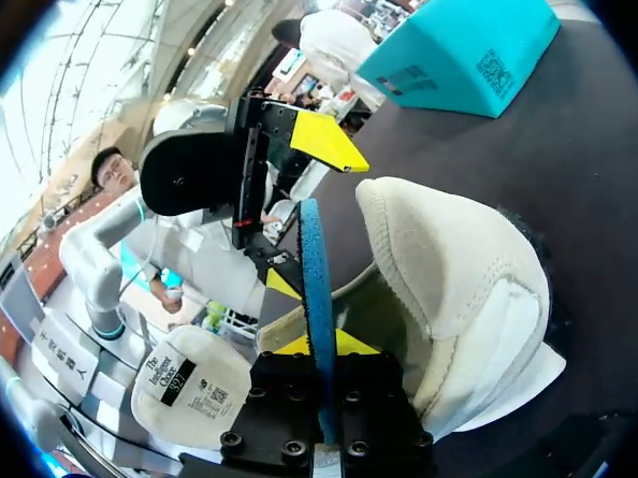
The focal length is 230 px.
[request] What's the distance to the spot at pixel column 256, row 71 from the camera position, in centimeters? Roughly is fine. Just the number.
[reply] 535
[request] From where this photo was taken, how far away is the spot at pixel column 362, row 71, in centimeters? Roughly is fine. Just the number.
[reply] 38
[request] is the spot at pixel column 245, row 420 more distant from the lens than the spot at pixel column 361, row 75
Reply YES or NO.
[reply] NO
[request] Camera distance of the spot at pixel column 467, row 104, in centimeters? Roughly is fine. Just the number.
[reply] 19
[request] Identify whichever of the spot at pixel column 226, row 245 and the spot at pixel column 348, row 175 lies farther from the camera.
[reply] spot at pixel column 226, row 245
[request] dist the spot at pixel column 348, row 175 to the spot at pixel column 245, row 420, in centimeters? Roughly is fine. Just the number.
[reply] 54
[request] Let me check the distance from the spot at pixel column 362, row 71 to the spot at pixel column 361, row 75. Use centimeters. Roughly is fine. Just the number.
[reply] 4
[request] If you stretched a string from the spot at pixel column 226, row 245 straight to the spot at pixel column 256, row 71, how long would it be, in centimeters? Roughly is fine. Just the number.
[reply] 705
